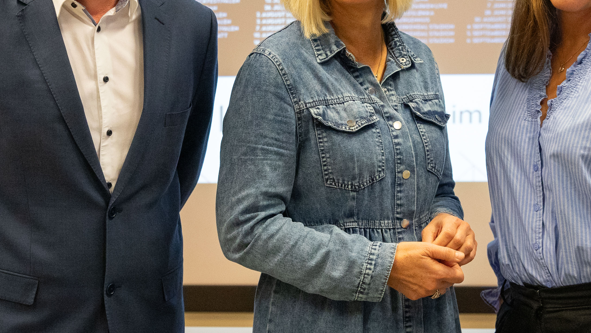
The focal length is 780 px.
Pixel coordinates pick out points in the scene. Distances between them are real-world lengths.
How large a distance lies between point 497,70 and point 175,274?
887mm

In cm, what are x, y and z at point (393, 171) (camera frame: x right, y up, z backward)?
(20, -1, -156)

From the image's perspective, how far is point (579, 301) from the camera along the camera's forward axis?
60.0 inches

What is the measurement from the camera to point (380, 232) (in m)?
1.56

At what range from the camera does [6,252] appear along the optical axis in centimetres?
152

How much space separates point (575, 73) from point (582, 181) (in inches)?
9.3

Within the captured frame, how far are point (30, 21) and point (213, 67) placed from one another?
0.45 m

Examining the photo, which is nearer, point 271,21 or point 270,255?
point 270,255

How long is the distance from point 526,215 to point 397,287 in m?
0.32

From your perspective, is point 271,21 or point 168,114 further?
point 271,21

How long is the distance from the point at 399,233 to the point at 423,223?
0.08 m

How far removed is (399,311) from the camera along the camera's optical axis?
5.18 ft

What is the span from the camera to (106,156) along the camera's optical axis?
1543 mm

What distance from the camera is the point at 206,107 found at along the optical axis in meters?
1.88

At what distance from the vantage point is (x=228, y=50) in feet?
12.1

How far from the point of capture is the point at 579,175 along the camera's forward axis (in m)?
1.50

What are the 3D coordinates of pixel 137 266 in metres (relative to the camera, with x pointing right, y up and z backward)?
(-0.32, -0.20, -1.57)

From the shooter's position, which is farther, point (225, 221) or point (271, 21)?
point (271, 21)

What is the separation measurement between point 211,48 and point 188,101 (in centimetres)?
19

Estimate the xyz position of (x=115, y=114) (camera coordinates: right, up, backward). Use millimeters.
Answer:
(-362, 105, -1547)

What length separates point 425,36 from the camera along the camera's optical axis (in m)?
3.63
